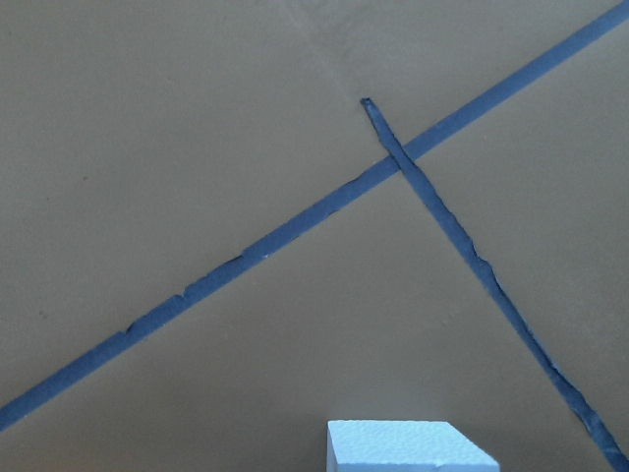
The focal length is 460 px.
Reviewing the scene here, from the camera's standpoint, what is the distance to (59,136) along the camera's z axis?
0.237m

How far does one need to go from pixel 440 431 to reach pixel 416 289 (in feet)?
0.219

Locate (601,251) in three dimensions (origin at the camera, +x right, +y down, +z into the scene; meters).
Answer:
(0.151, 0.007, 0.239)

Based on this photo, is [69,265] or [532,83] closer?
[69,265]

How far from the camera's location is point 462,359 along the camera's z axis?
229 mm

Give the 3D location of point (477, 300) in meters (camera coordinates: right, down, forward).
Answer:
(0.083, 0.032, 0.233)

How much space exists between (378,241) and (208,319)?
0.094m

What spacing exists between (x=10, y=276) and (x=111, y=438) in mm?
94

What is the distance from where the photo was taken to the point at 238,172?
0.780 feet

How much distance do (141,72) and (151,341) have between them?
0.141 m

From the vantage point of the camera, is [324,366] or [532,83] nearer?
[324,366]

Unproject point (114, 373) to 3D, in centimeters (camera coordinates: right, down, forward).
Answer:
(-9.8, 6.6, 22.3)

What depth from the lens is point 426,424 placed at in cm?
22.0

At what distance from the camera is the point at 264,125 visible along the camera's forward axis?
241mm

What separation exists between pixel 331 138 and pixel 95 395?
0.573ft

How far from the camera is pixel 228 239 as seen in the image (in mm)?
233

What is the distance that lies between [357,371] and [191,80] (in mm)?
174

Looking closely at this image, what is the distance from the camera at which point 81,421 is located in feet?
0.719

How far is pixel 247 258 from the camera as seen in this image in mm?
232

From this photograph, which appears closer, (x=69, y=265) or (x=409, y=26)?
(x=69, y=265)

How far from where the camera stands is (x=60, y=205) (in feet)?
0.763
